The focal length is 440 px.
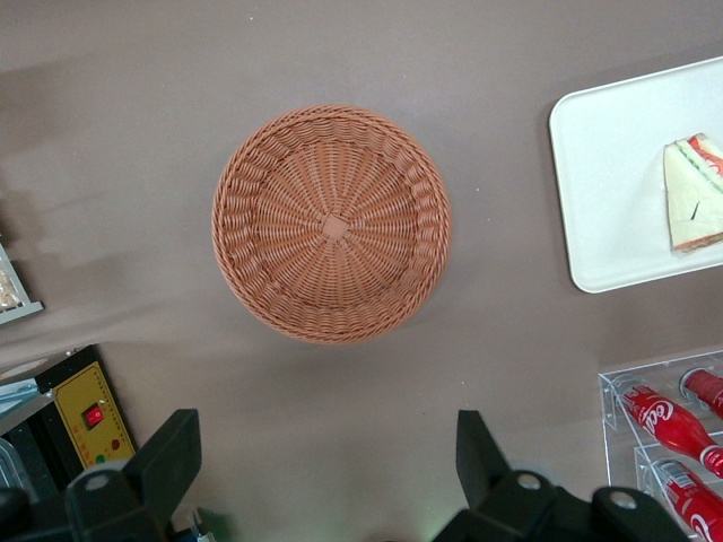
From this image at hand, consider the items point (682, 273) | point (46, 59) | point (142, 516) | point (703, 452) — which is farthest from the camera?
point (682, 273)

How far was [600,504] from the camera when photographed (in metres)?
0.10

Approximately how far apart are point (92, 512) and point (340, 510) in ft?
2.18

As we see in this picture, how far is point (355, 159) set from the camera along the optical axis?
1.832ft

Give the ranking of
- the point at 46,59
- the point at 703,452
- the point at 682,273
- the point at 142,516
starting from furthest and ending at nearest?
the point at 682,273, the point at 46,59, the point at 703,452, the point at 142,516

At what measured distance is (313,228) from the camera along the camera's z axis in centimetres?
57.6

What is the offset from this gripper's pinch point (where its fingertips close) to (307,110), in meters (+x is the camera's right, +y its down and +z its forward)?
(-0.054, -0.247, 0.347)

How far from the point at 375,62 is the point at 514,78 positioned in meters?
0.18

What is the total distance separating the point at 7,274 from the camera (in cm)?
58.0

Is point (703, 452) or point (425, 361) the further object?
point (425, 361)

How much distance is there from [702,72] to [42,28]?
0.82 metres

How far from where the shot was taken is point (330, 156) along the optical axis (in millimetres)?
558

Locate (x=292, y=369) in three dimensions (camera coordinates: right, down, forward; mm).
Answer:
(-105, 134, 631)

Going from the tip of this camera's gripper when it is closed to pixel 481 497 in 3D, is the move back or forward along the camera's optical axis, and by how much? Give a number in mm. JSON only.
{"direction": "back", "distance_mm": 49}

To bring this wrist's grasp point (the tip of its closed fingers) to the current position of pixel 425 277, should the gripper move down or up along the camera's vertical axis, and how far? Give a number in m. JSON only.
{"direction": "up", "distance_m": 0.052}

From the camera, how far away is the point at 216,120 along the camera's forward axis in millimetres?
562

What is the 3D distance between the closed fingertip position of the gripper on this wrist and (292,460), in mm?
555

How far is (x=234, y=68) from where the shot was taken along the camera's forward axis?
54.9 cm

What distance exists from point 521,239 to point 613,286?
0.14m

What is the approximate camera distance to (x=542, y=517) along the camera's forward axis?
9.3cm

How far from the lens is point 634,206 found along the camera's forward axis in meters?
0.58

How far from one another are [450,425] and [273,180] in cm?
43.1

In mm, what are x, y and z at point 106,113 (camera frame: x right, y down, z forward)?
(-332, -211, 561)

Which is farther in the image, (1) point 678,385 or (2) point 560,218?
(1) point 678,385

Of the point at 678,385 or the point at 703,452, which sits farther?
the point at 678,385

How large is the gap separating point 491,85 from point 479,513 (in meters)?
0.56

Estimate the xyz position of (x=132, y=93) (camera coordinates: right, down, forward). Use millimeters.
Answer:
(-296, -235, 556)
